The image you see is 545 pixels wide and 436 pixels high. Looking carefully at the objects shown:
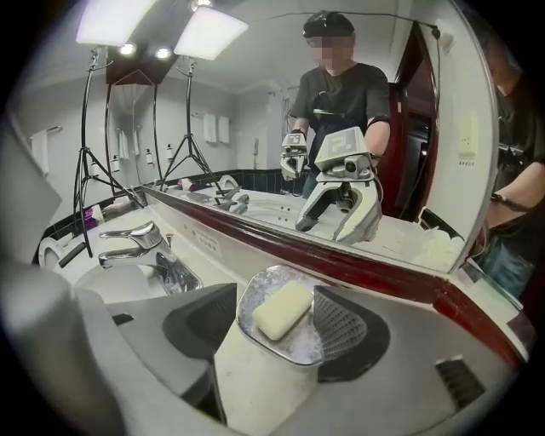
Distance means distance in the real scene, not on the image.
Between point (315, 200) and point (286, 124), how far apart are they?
2.211 metres

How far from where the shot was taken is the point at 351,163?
169mm

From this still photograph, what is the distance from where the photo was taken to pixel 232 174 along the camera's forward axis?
1811 millimetres

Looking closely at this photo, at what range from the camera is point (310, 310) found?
0.105 metres

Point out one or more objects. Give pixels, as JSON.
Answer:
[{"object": "soap dish", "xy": [300, 352]}]

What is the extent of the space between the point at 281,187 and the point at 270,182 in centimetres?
37.3

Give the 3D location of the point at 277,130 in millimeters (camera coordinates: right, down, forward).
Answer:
(39, -1354, 1697)

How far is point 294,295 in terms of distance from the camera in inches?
4.40

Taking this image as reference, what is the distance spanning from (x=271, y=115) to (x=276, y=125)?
183 millimetres

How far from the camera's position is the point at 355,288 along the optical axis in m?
0.109

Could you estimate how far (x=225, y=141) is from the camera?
5.178 ft

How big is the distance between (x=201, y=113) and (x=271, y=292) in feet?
6.421

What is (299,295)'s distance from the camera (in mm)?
112

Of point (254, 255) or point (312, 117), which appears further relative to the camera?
point (312, 117)

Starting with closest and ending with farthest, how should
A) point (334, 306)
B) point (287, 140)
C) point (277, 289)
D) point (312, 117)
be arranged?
point (334, 306) < point (277, 289) < point (287, 140) < point (312, 117)

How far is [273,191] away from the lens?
205.3cm

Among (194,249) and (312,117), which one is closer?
(194,249)

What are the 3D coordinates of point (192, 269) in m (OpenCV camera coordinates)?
(-0.184, 0.110, 0.245)
